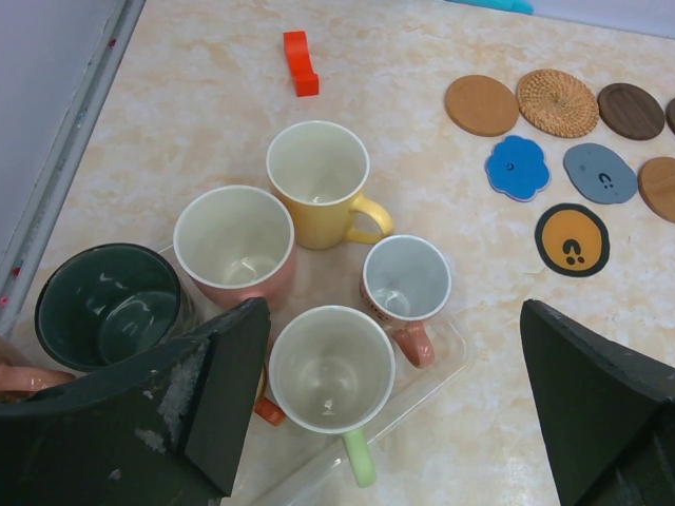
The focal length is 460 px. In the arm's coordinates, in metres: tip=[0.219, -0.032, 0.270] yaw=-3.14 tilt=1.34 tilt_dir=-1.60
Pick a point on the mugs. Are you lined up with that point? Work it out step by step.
Mugs: at (234, 240)
Going straight down, the gripper lands at: (346, 412)
Gap right in the image ≈ -0.104 m
Gap up in the image ≈ 0.134 m
Image right, in the arm's axes = (cos(yaw), sin(yaw)) = (cos(-3.14), sin(-3.14)) = (-1.000, -0.002)
Image up, in the arm's axes = (-sin(yaw), cos(yaw)) = (0.002, -1.000)
Move = gap right × image right + gap up × image up = -0.104 × (-1.000, -0.002) + 0.134 × (0.002, -1.000) = (0.104, -0.134) m
Target = tip + move = (0.219, -0.032) + (0.104, -0.134) = (0.323, -0.166) m
Distance to move = √(0.104² + (-0.134)²) = 0.170 m
Lined up (within 0.02 m)? 0.170 ≥ 0.02, so no
